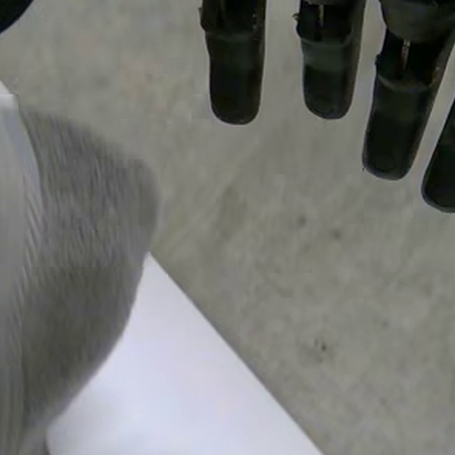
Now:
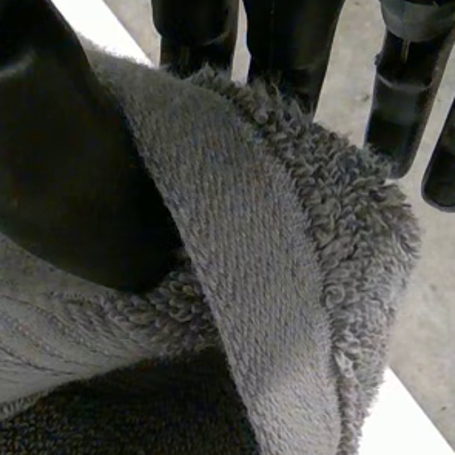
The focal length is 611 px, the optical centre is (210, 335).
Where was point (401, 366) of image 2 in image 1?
out of view
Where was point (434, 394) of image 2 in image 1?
out of view
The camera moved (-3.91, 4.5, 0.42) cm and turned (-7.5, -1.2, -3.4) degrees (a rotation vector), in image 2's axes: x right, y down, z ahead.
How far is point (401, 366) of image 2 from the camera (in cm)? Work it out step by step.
Match in image 1: out of view, so can't triangulate
Estimated depth: about 64.0 cm
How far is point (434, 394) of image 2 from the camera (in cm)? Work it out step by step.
Match in image 1: out of view, so can't triangulate
Estimated depth: about 63.0 cm
